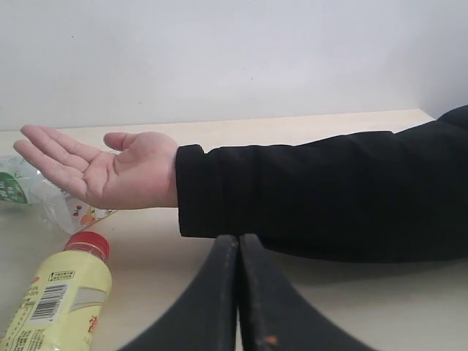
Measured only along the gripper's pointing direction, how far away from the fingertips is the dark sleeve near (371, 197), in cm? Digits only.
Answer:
15.3
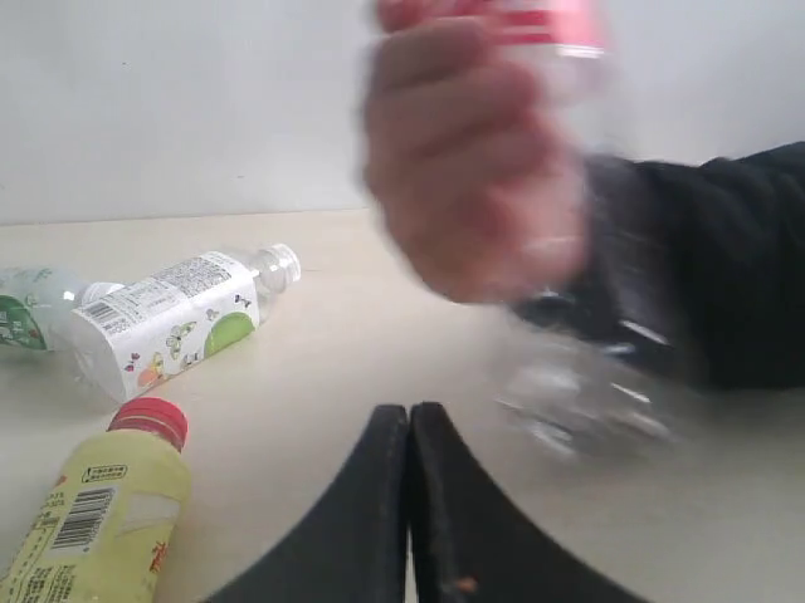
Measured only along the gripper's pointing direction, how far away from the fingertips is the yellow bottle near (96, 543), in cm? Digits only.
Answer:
10.3
